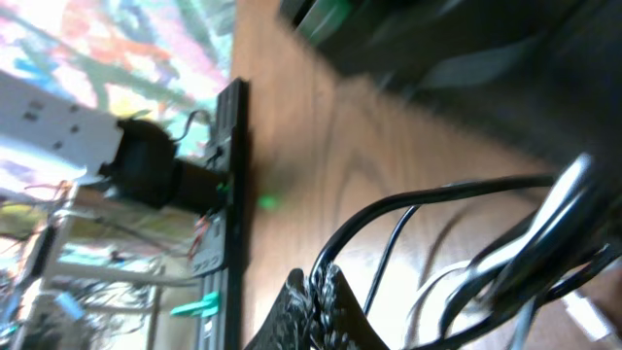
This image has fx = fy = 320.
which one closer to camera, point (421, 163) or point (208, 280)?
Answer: point (421, 163)
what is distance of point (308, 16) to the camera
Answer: 0.071 m
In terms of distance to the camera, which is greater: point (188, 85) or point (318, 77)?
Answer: point (188, 85)
